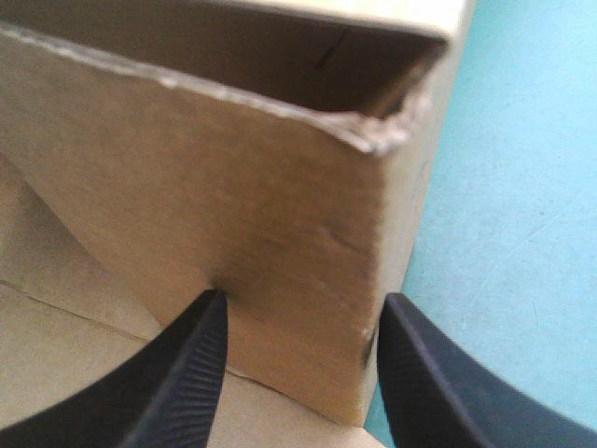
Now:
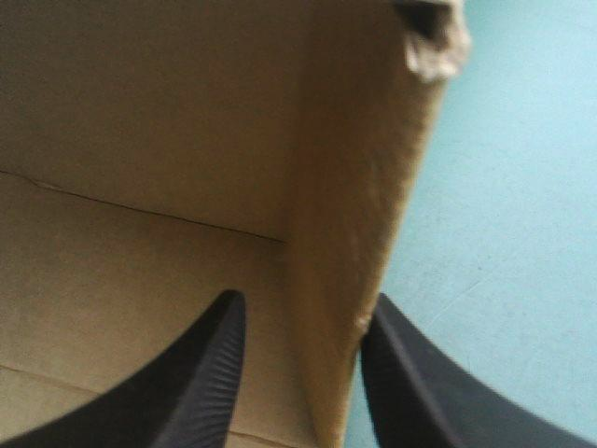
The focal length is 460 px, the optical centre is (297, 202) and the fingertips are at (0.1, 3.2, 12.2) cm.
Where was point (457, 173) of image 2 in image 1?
[511, 118]
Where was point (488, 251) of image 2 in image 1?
[550, 195]
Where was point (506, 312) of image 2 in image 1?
[572, 255]
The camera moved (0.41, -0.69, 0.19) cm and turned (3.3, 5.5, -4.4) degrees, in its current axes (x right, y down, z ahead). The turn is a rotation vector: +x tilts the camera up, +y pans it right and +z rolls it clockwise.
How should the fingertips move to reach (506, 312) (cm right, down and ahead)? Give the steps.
Same point in image 1: (572, 255)
Lens distortion: small, but there's too little parallax to triangulate reliably
Depth ≈ 24.5 cm
Right of the camera = (x - centre x) · depth / focal length = (506 - 297) · 24.5 / 460 = 11.1 cm
Down from the camera = (y - centre y) · depth / focal length = (312 - 202) · 24.5 / 460 = 5.9 cm
From the fingertips = (right, down, depth) - fingertips = (11.1, 5.9, 24.5) - (0.1, 3.2, 12.2) = (11.0, 2.7, 12.3) cm
If I closed now, would that point be between the fingertips? no
